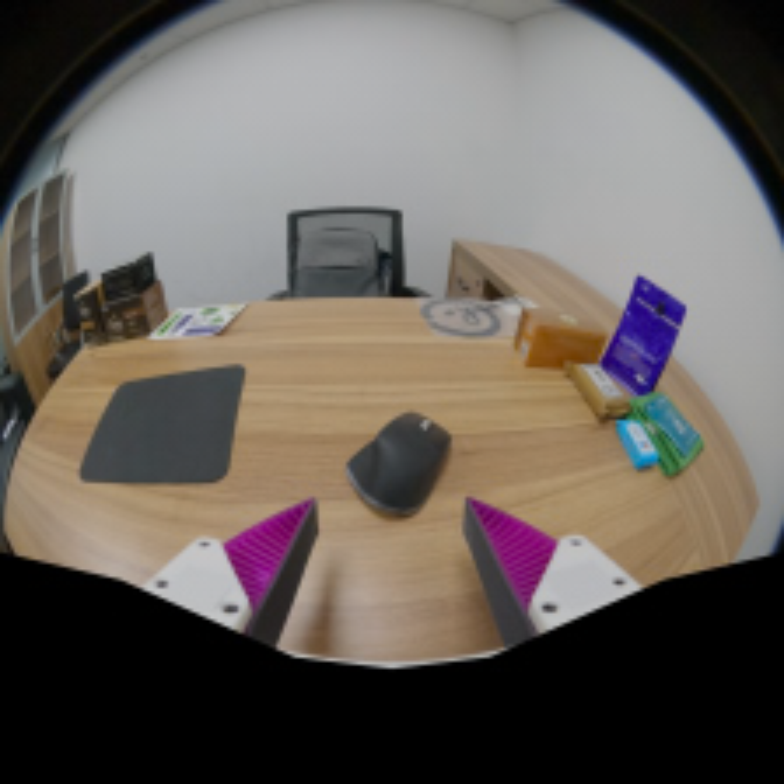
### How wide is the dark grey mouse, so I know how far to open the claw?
6.2 cm

